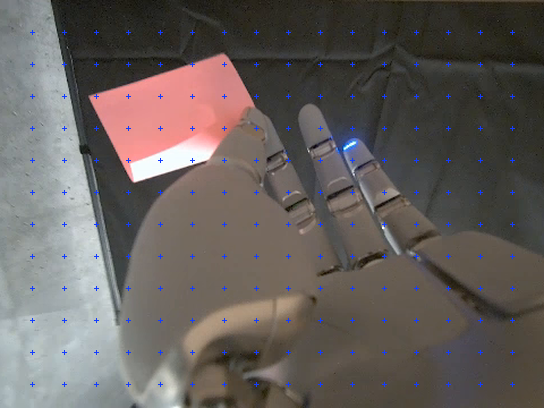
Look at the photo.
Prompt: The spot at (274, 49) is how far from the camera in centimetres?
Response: 45.9 centimeters from the camera.

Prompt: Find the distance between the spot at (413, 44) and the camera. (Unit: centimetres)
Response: I'd say 38.1 centimeters.

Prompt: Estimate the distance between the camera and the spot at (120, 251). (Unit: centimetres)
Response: The spot at (120, 251) sits about 81.2 centimeters away.

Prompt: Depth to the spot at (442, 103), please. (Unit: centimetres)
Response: Somewhere near 38.7 centimeters.

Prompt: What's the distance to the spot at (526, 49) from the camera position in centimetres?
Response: The camera is 33.9 centimeters from the spot at (526, 49).

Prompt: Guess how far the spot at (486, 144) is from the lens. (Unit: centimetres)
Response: Approximately 38.1 centimeters.

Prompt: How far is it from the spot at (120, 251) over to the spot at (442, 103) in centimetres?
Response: I get 90.6 centimeters.

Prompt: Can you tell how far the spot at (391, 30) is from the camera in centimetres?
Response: About 38.7 centimeters.

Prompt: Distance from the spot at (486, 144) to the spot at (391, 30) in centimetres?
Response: Approximately 21.3 centimeters.

